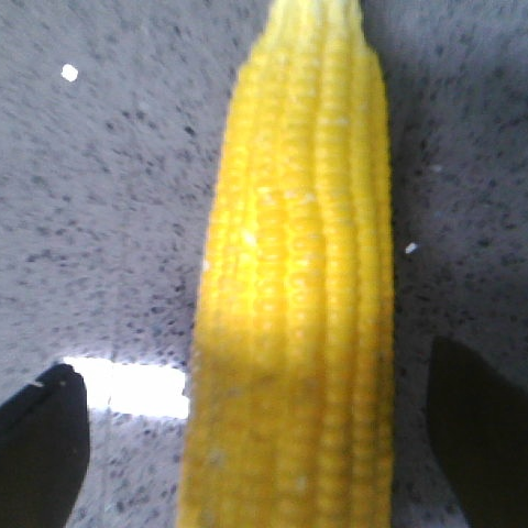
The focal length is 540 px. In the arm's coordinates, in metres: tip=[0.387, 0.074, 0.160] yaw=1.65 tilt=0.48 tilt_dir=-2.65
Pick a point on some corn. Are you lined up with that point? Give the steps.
Corn: at (292, 296)
Where the gripper would land: (264, 400)
Offset right in the image: about 0.007 m
Offset up in the image: about 0.022 m
Image right, in the arm's axes = (cos(yaw), sin(yaw)) = (cos(1.65), sin(1.65)) = (-0.079, 0.997)
Image up, in the arm's axes = (-sin(yaw), cos(yaw)) = (-0.997, -0.079)
Move = offset right * image right + offset up * image up = 0.007 * (-0.079, 0.997) + 0.022 * (-0.997, -0.079) = (-0.022, 0.005) m
New position = tip + move = (0.387, 0.074) + (-0.022, 0.005) = (0.365, 0.079) m
Distance to move = sqrt((-0.022)^2 + 0.005^2) = 0.023 m
Lined up (within 0.02 m)? 0.023 >= 0.02, so no
